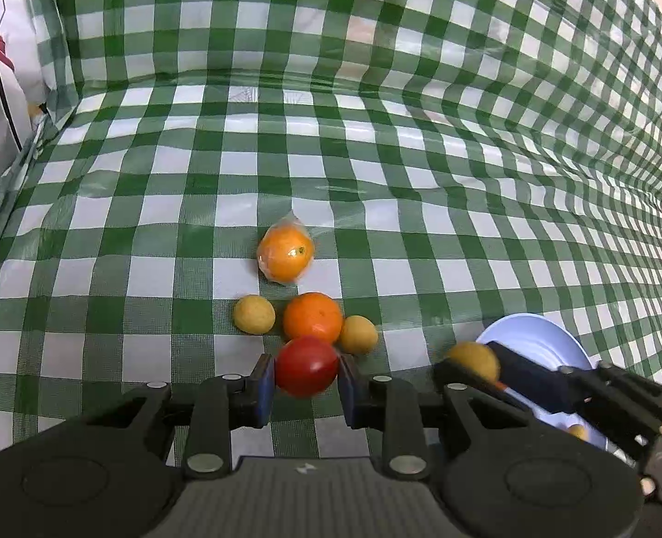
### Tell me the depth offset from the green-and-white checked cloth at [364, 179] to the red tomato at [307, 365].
-7.0 inches

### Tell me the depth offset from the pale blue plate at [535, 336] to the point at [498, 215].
3.2 inches

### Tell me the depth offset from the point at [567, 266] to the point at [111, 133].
-2.8 inches

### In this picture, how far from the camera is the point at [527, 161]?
16.4 inches

